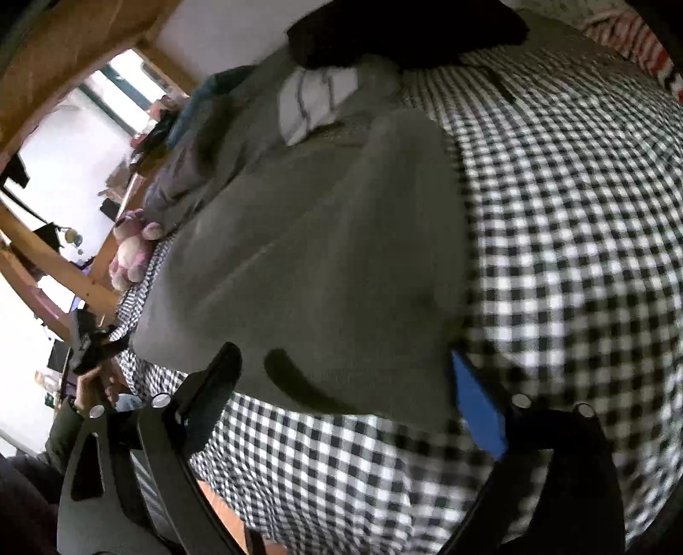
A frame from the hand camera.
point (x=504, y=85) depth	21.2 cm
depth diff point (x=185, y=127) - point (x=330, y=94)	42.2 cm
point (x=240, y=155) z-depth	52.3 cm
point (x=132, y=374) depth (from camera)	42.5 cm
range to point (x=261, y=105)	47.2 cm
point (x=140, y=186) z-depth	83.3 cm
